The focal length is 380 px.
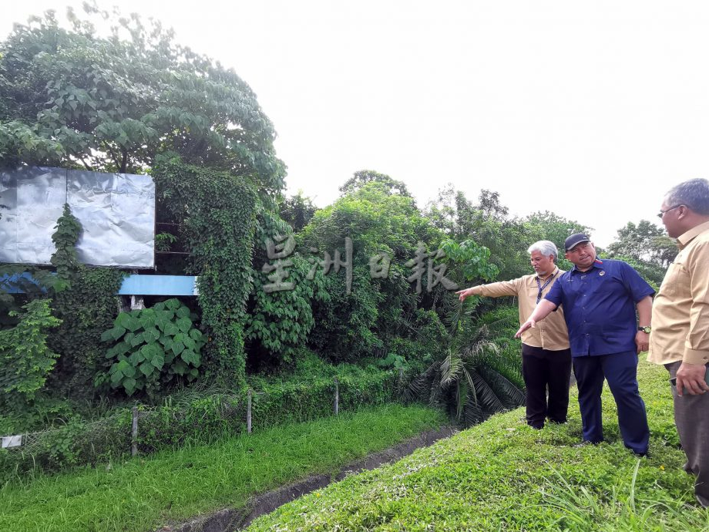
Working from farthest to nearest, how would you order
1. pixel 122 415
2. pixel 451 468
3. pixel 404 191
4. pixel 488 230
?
pixel 404 191
pixel 488 230
pixel 122 415
pixel 451 468

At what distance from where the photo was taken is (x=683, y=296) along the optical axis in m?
2.23

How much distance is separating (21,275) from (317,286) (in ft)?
16.8

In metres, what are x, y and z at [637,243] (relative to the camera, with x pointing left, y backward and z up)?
(-19.91, -26.22, 1.59)

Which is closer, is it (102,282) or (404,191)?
(102,282)

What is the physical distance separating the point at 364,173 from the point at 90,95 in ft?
48.6

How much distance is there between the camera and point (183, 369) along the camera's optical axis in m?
6.57

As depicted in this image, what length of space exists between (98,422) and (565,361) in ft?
19.3

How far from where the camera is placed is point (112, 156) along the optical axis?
7574 mm

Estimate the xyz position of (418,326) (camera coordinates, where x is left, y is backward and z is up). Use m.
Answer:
(-1.82, -10.65, -1.71)

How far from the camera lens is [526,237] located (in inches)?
516

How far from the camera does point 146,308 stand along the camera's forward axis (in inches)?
263

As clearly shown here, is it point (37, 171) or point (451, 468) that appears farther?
point (37, 171)

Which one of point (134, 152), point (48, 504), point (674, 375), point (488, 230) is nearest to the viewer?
point (674, 375)

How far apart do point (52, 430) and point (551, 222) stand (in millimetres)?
20928

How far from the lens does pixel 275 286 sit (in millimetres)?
7627

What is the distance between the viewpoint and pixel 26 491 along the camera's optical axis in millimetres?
4523

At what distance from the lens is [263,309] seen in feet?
24.6

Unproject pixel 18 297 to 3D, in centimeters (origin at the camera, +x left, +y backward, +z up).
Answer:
(555, -637, -53)

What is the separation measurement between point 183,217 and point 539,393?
686 cm

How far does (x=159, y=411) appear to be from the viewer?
5.71 meters

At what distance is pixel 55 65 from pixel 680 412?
9.12 m

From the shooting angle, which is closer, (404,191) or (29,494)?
(29,494)
